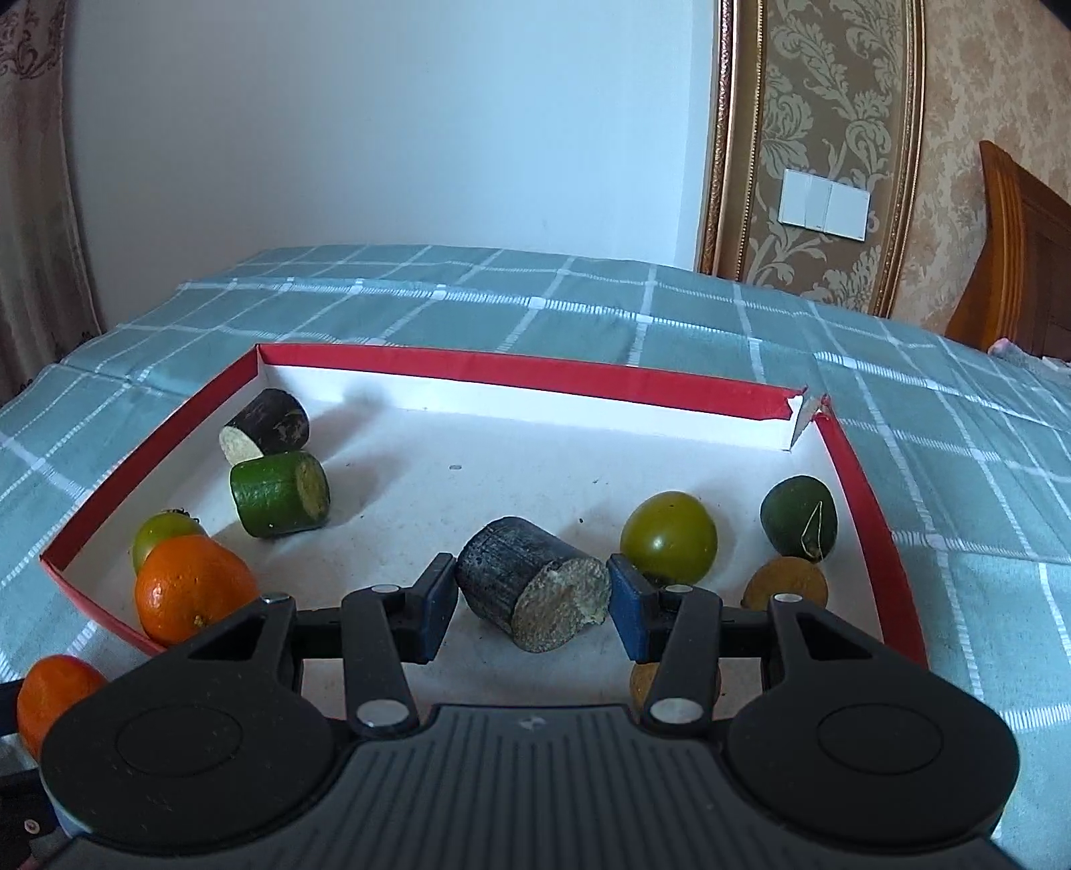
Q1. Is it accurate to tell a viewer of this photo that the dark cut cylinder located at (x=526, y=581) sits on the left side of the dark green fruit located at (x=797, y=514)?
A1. yes

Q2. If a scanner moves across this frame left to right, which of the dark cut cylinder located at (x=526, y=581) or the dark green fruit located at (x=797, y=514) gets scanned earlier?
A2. the dark cut cylinder

